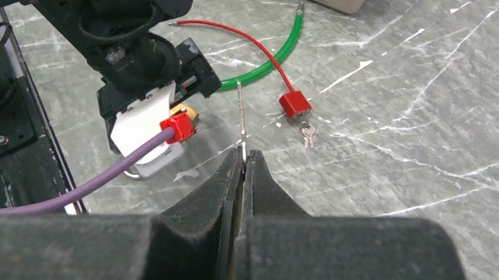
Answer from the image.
If you want to line up with the red lock at (x=295, y=104), is it a left or a right move?
a. left
b. right
b

Question for the scene: gripper goes 100 millimetres ahead in its facing direction — is the red lock at (x=295, y=104) still beyond it?
a. Yes
b. No
a

